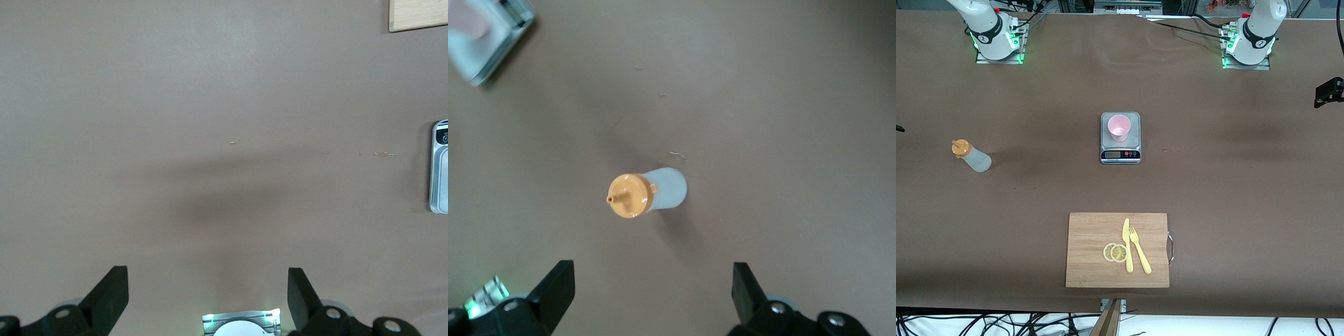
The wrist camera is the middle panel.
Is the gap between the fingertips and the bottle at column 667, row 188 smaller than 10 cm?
no
